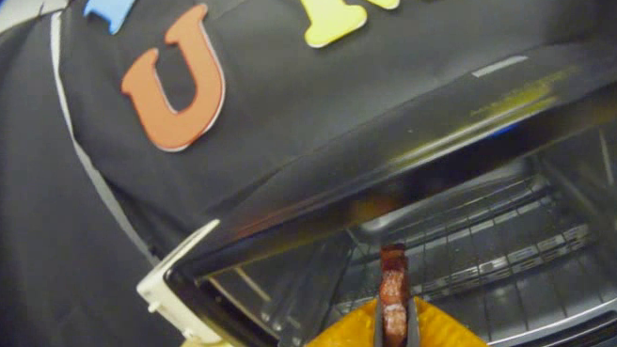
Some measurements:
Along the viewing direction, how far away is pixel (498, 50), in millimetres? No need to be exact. 381 mm.
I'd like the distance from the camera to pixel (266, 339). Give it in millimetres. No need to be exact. 195 mm.
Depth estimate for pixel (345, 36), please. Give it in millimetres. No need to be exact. 475 mm.
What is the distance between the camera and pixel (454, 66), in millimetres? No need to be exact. 421 mm.
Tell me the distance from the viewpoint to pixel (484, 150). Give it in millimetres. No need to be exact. 93 mm.
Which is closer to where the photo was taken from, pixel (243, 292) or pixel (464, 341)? Pixel (464, 341).
